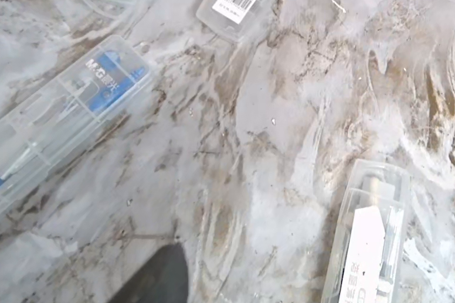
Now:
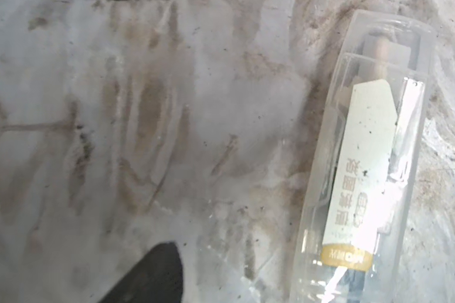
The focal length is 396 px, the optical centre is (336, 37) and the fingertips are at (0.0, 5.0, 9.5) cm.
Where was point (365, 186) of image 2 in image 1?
[364, 283]
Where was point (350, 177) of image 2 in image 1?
[353, 276]
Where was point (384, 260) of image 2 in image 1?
out of view
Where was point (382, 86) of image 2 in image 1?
[374, 210]
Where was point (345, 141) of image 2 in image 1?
[350, 249]
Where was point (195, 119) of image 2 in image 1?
[250, 234]
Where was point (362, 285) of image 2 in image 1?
out of view
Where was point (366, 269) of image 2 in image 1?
out of view
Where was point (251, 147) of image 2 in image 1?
[286, 256]
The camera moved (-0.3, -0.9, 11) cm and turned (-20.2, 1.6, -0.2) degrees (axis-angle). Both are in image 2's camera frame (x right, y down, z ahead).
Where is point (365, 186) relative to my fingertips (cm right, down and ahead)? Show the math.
In image 1: (364, 283)
Lens distortion: small, but non-square pixels can throw off triangulation
Depth by eye ≈ 16.3 cm
Right of the camera ≈ 1.2 cm
Down from the camera ≈ 5.7 cm
Offset = (right, down, depth) - fingertips = (1.2, 5.7, 16.3) - (0.0, 5.0, 9.5) = (1.2, 0.7, 6.8) cm
Between the fingers? no
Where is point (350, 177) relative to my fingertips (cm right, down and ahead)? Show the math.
In image 1: (353, 276)
Lens distortion: small, but non-square pixels can throw off triangulation
Depth by eye ≈ 16.2 cm
Right of the camera ≈ 0.6 cm
Down from the camera ≈ 5.3 cm
Offset = (right, down, depth) - fingertips = (0.6, 5.3, 16.2) - (0.0, 5.0, 9.5) = (0.6, 0.3, 6.7) cm
Between the fingers? no
